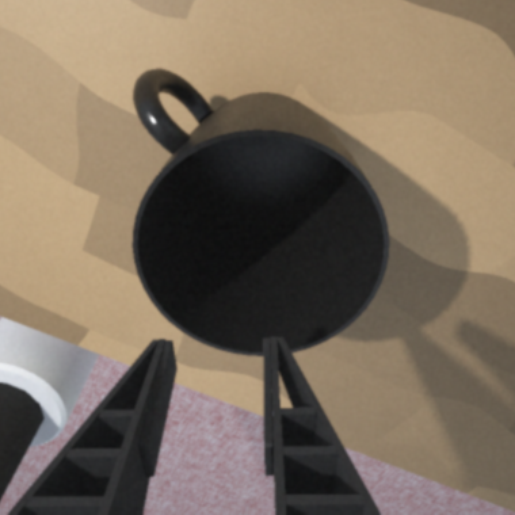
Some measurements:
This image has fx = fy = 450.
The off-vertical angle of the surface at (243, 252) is 4°.
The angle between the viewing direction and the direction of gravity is 29°.
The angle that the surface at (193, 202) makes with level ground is 85°.
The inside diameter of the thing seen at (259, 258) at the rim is 9.2 cm.
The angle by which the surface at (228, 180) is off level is 0°.
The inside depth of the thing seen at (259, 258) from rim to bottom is 10.2 cm.
